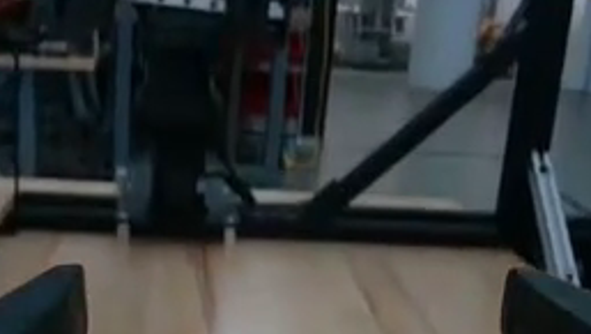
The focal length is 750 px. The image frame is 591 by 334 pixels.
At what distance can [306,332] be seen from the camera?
0.578 metres

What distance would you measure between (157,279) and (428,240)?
1.015ft

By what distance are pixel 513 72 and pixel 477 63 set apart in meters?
0.044

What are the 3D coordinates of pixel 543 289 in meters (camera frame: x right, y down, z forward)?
(0.033, 0.016, 0.100)

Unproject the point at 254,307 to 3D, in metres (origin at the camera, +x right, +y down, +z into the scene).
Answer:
(-0.035, 0.116, 0.610)

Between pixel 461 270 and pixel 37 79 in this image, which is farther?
pixel 37 79

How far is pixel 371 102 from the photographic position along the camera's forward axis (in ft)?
15.444

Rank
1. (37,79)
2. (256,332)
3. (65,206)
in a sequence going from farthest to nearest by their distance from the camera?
(37,79) > (65,206) > (256,332)

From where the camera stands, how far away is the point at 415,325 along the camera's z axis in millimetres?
608

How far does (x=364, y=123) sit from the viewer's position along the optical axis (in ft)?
14.212

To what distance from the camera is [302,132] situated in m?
3.774

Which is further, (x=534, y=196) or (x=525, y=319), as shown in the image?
(x=534, y=196)

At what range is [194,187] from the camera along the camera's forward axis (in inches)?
29.64

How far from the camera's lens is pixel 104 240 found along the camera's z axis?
2.376ft

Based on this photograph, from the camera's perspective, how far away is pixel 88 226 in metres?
0.748

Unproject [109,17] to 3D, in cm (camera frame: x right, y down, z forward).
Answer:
(-13.7, -10.9, 54.0)

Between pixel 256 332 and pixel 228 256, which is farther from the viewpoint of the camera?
pixel 228 256

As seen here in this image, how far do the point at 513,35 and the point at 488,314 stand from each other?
290 millimetres

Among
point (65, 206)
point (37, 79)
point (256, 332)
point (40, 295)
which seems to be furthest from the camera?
point (37, 79)

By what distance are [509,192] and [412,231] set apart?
0.110m

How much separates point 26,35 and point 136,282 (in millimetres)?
2701

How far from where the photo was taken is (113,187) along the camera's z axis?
882 millimetres

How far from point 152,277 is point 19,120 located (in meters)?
2.753
